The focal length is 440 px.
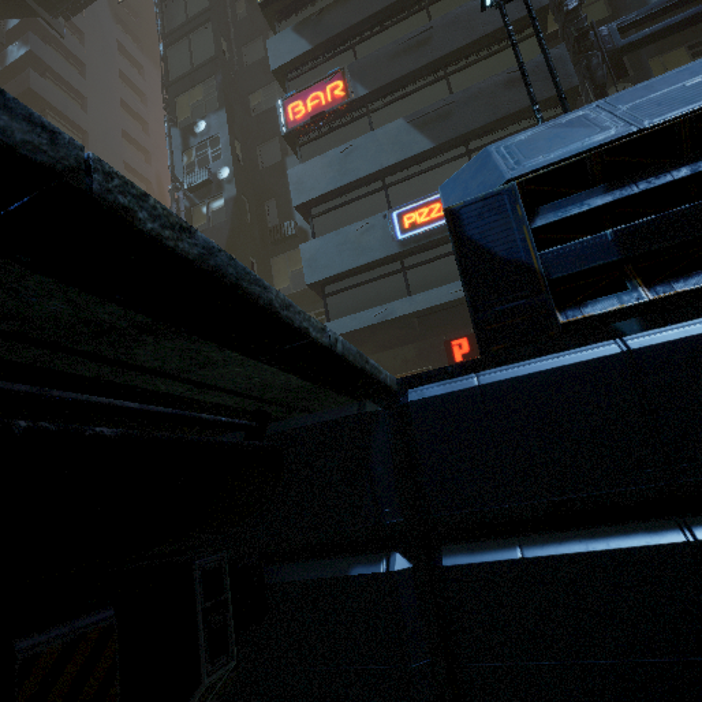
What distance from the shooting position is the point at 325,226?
1527 centimetres

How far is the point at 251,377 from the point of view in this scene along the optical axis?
251 centimetres

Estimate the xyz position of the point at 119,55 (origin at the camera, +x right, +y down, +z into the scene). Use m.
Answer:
(-19.00, -23.97, 36.93)

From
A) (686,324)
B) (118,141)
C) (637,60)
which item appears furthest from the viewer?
(118,141)

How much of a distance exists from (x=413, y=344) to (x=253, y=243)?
822 centimetres

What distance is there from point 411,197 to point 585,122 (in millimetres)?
11235

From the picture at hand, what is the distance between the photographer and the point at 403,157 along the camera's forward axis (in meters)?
14.4

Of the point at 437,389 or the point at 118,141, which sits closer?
the point at 437,389

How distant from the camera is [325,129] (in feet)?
53.3

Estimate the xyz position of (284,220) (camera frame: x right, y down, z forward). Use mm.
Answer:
(-2905, -5553, 19278)

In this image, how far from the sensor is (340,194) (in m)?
15.3

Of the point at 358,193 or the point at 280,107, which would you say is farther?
the point at 280,107

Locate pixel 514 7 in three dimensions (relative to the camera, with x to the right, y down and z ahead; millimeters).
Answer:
(4889, -10305, 14349)

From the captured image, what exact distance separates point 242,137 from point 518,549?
2237 centimetres

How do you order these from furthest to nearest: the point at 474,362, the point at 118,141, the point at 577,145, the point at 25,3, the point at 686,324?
the point at 118,141 → the point at 25,3 → the point at 577,145 → the point at 474,362 → the point at 686,324

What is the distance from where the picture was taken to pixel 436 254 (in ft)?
44.8

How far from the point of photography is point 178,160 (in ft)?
66.6

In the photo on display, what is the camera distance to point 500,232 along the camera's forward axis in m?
3.17

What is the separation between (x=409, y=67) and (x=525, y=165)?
14150 millimetres

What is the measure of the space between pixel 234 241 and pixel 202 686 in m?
17.8

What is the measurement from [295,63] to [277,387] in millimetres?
18258

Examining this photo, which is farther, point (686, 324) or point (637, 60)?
point (637, 60)

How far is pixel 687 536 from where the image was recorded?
207 cm
